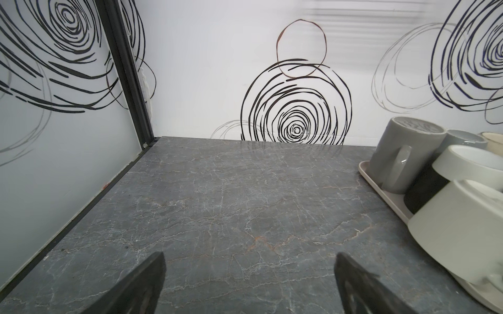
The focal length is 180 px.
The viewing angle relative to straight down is 59 deg.
